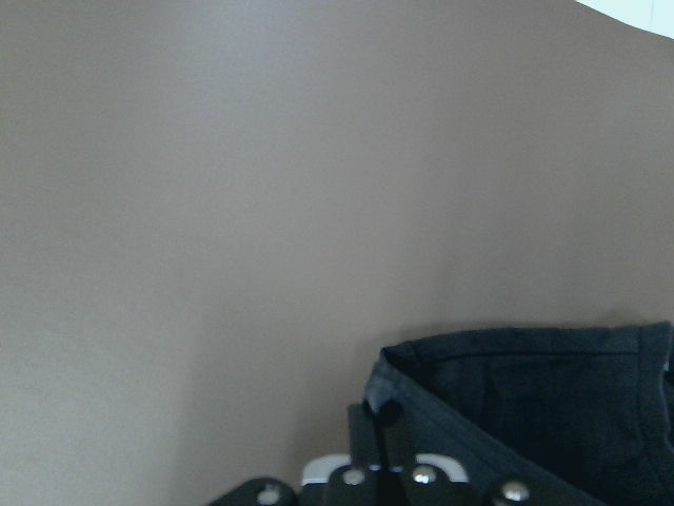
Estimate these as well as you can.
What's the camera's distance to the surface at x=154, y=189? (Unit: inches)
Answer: Its depth is about 9.4 in.
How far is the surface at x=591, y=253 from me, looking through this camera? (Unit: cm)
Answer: That's 26.9 cm.
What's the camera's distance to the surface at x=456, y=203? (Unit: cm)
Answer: Depth: 25.9 cm.
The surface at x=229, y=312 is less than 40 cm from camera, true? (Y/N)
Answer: Y.
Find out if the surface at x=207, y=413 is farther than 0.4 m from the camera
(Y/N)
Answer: N.
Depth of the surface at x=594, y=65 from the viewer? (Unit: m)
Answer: It's roughly 0.303 m from the lens.
